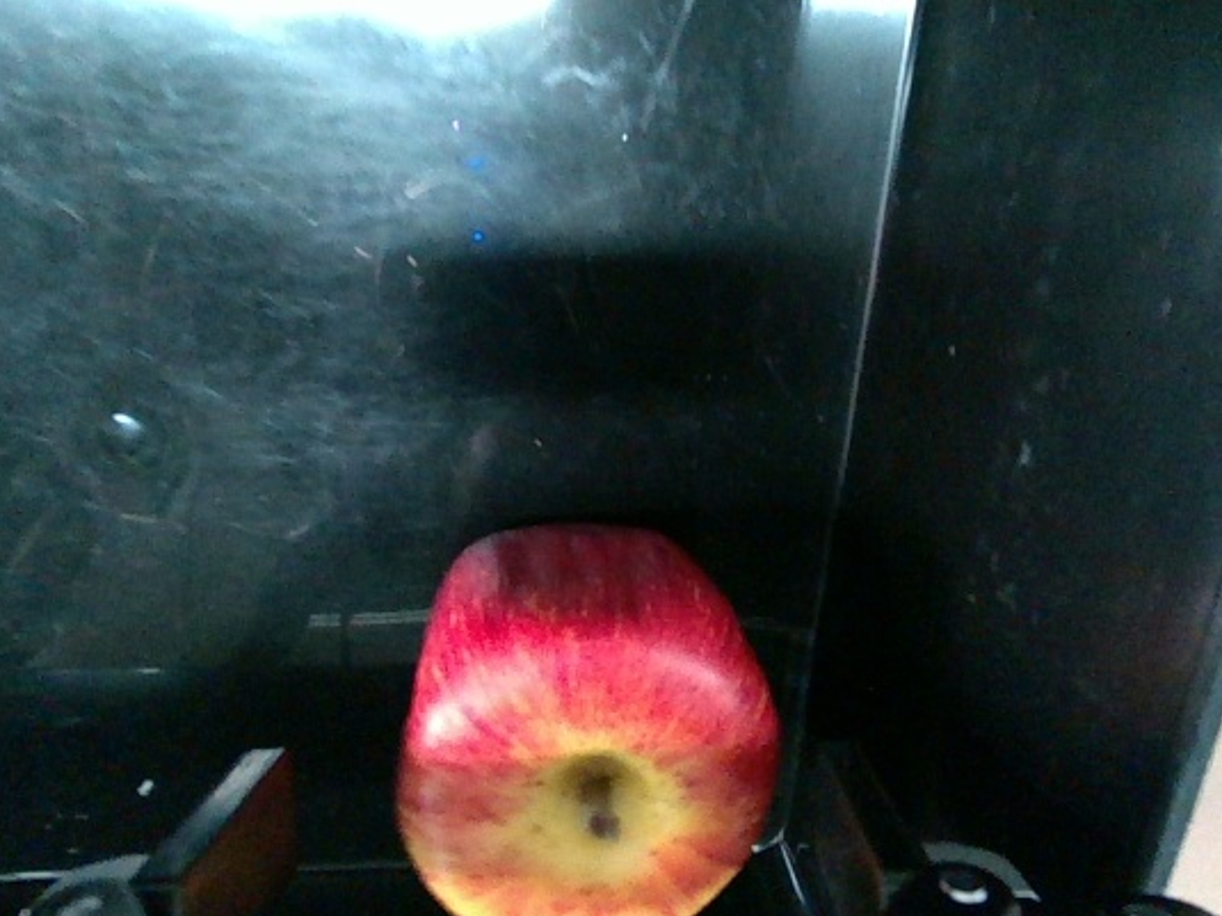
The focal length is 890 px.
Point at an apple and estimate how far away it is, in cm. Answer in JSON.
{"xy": [588, 775], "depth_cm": 14.5}
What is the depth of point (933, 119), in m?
0.165
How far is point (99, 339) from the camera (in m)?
0.170
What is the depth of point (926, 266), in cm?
16.7
